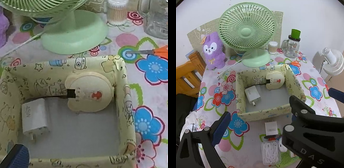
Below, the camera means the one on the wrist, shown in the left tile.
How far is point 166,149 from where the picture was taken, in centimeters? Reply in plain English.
The distance from the camera to point 166,149 is 26.7 cm.

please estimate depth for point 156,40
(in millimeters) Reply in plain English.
Point 156,40 lies at roughly 427 mm from the camera.

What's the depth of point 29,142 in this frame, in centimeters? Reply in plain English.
The z-distance from the camera to point 29,142 is 29.5 cm.

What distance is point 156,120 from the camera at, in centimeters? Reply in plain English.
The camera is separated from point 156,120 by 30.0 cm.

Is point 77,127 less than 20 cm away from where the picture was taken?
Nope

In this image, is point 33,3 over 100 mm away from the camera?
Yep

